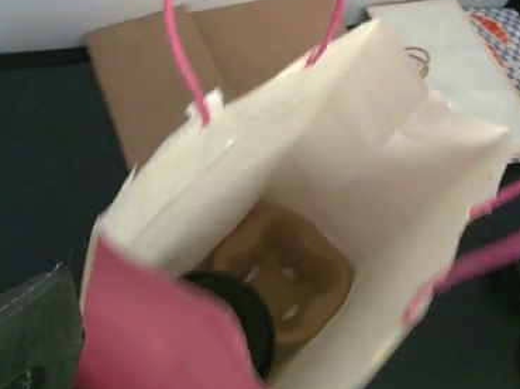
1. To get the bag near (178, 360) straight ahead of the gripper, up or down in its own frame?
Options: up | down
down
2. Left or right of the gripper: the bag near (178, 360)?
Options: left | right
left
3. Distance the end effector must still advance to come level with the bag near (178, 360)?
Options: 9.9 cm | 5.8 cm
9.9 cm
